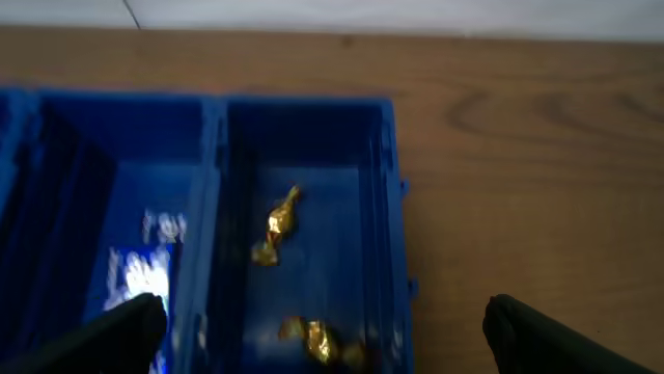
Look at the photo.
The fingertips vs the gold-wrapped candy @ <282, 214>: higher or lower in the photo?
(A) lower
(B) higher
(A) lower
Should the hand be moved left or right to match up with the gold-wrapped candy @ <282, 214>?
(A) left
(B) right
(A) left
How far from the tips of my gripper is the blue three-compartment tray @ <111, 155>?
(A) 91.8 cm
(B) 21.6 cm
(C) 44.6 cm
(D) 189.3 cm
(B) 21.6 cm
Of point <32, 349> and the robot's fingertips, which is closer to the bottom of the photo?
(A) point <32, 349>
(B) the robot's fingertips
(A) point <32, 349>
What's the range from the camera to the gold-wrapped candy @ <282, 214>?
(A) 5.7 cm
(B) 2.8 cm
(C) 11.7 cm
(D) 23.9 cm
(D) 23.9 cm
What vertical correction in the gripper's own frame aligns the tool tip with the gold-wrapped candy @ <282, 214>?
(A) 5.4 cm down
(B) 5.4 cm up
(A) 5.4 cm down
